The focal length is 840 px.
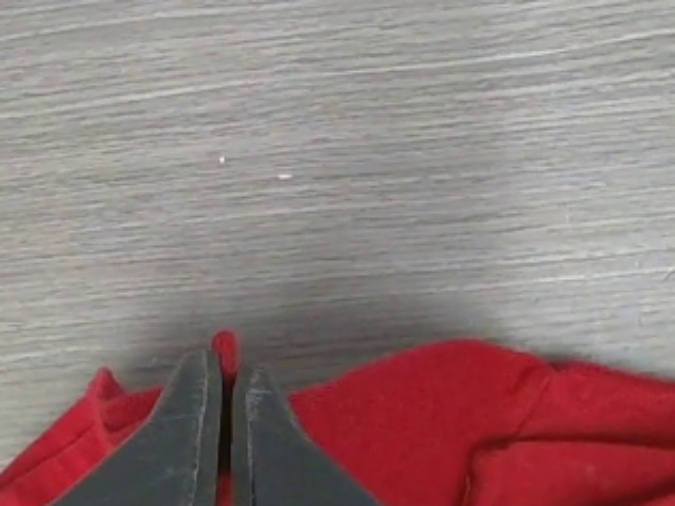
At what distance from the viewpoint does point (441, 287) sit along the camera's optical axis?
27.6cm

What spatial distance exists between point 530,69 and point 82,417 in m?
0.18

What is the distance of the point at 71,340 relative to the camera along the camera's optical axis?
275mm

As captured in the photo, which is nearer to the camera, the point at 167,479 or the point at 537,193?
the point at 167,479

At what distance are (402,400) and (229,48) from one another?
0.13m

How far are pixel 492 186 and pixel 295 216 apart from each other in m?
0.06

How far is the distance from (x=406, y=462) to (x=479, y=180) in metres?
0.09

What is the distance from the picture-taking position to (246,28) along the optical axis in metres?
0.28

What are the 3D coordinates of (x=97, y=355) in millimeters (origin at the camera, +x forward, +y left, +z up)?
(274, 81, -35)

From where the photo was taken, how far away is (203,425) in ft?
0.35

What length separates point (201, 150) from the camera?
27.8 centimetres

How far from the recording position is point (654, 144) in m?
0.28

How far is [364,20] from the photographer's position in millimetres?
280

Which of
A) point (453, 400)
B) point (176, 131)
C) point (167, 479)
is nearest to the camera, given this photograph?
point (167, 479)

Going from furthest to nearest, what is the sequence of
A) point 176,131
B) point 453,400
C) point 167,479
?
point 176,131
point 453,400
point 167,479

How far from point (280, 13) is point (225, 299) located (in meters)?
0.10

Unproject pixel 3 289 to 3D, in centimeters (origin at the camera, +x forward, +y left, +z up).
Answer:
(27.6, 11.4, -1.2)

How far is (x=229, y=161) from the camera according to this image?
27.8 cm

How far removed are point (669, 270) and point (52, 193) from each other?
0.20 m

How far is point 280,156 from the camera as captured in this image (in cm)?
27.8

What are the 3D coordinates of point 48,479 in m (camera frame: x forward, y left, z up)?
(0.245, 0.088, -0.069)

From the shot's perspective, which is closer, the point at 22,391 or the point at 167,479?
the point at 167,479
